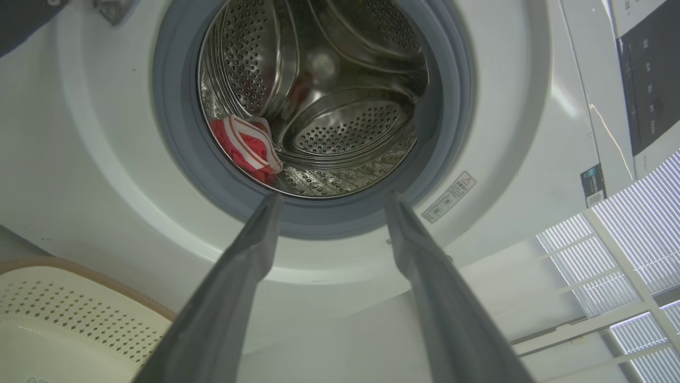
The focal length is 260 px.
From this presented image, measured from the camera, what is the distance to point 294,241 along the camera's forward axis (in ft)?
1.30

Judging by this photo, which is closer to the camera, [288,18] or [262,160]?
[262,160]

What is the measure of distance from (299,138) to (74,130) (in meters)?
0.50

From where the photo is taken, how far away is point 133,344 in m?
0.41

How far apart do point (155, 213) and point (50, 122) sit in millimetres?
152

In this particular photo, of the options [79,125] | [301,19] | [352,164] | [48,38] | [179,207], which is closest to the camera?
[48,38]

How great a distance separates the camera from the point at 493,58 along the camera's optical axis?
25.4cm

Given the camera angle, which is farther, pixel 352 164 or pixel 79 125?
pixel 352 164

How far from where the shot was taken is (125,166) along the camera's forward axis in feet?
1.07

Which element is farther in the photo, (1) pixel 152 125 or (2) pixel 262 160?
(2) pixel 262 160

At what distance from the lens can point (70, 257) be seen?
39.6cm

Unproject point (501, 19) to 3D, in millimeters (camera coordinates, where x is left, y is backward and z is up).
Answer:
(-152, -235, 153)

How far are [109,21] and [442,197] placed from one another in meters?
0.41

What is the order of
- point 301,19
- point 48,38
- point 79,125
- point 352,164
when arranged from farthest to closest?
point 352,164 > point 301,19 > point 79,125 > point 48,38

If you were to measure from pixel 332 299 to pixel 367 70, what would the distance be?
0.51 m

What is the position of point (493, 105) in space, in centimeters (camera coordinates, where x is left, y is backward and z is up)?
(-16.9, -27.9, 8.6)

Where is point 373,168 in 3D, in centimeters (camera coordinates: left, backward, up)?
(-9.4, -69.6, 4.3)

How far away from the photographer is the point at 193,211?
0.37m

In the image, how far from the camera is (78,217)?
0.35 metres

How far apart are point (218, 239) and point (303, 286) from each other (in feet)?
0.50

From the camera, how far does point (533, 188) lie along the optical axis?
0.32m

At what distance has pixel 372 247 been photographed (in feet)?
1.31

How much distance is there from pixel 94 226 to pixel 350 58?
0.57 meters
